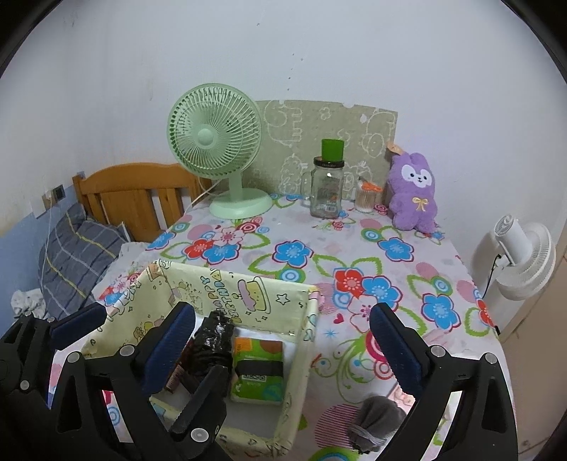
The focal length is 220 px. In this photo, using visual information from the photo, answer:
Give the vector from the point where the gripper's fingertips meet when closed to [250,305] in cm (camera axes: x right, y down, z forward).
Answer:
(-3.4, 3.0, 9.4)

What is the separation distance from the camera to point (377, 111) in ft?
1.522

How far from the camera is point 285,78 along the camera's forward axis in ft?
1.527

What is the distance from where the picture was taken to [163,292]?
0.776ft

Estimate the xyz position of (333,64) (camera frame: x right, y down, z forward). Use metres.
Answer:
(0.134, -0.467, 0.417)

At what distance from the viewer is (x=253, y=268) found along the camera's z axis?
37.2 centimetres

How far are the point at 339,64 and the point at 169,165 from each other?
24.25 inches

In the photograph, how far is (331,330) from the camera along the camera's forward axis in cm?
26.4

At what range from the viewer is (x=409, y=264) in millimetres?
368

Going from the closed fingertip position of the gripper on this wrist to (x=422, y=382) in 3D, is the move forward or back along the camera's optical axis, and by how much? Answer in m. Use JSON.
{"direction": "back", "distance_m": 0.076}

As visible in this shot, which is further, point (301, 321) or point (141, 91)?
point (141, 91)

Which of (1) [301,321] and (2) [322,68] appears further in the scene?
(2) [322,68]

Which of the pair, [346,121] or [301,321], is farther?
[346,121]

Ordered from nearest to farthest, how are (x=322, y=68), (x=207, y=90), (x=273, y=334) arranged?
1. (x=273, y=334)
2. (x=207, y=90)
3. (x=322, y=68)

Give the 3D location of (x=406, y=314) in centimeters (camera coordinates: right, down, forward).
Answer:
(18.6, 10.5, 27.4)

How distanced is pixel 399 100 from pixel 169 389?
0.740 meters

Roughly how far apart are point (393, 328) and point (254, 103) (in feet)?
1.382

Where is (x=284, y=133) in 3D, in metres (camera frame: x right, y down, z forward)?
(0.008, -0.305, 0.558)

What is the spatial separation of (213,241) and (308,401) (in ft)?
1.155

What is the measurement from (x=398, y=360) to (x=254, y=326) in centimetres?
19.2

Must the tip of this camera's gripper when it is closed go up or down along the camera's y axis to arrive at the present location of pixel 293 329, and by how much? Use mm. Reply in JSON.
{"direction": "down", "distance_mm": 59}

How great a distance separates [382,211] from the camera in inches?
22.03

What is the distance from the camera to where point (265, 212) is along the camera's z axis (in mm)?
553

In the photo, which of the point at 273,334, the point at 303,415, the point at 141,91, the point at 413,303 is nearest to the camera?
the point at 303,415

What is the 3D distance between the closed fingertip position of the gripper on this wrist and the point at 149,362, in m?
0.085

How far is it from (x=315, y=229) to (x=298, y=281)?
168 mm

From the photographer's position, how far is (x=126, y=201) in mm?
771
